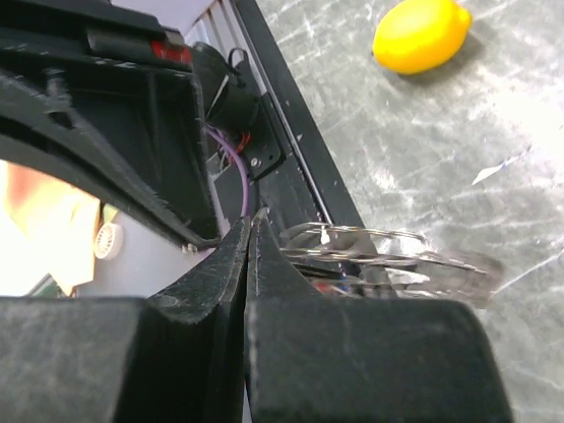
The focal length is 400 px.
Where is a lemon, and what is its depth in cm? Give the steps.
Pixel: (424, 31)
Edges: (394, 8), (446, 59)
Size in pixels = √((446 - 394)² + (59 - 8)²) = 73 px
Actual size ≈ 6.8 cm
Distance = focal length × actual size / size in pixels = 400 × 6.8 / 73 = 37.3 cm
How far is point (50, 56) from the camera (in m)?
0.14
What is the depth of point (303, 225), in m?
0.42
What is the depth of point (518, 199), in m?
0.31
